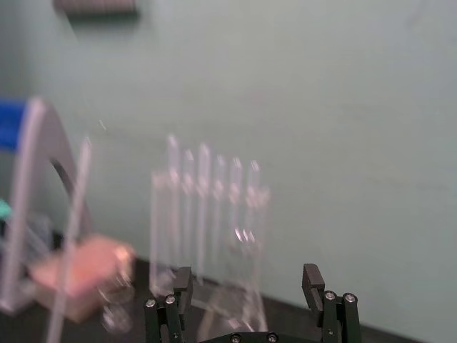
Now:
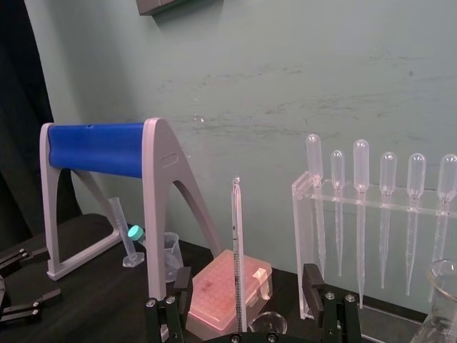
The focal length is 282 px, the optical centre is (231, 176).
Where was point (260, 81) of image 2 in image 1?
[160, 101]
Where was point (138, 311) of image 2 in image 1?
out of view
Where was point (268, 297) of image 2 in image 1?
[126, 278]
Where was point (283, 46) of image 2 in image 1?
[181, 77]
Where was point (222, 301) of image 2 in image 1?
[79, 272]
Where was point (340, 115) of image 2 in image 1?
[219, 141]
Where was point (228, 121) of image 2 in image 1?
[126, 131]
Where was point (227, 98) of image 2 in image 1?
[128, 110]
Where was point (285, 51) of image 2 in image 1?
[183, 81]
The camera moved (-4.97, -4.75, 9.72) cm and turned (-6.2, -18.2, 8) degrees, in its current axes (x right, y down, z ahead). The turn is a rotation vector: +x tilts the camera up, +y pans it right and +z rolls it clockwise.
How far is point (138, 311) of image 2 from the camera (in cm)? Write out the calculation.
Match in image 1: out of view, so can't triangulate
Estimated depth: about 42.2 cm
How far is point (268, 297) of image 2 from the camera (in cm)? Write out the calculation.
Match in image 1: (126, 278)
Lens distortion: small
Corrected for the turn = (126, 278) rotated by (6.2, 18.2, -8) degrees = (233, 246)
Disparity in y = 246 - 297 = -51 px
Pixels from centre = 246 - 176 = 70 px
Depth = (focal length * move down - pixels from centre * move ahead) / disparity = (282 * (-4.75) - 70 * 9.72) / (-51) = (-1339.5 - 680.4) / (-51) = -2019.9 / (-51) = 39.6 cm
